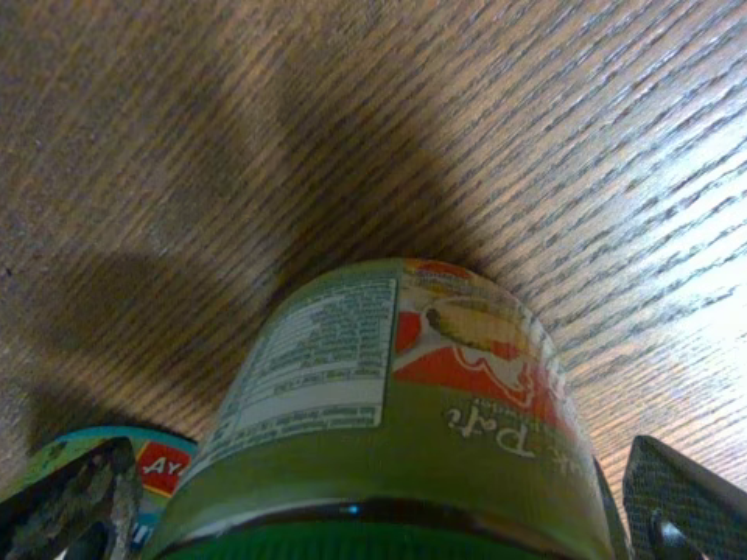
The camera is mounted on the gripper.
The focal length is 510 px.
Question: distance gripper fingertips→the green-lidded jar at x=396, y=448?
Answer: 4.5 centimetres.

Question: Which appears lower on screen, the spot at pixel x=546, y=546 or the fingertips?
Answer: The spot at pixel x=546, y=546.

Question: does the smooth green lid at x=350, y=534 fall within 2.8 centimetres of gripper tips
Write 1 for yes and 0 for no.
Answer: 0

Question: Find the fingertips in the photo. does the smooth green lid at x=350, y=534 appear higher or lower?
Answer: Lower.

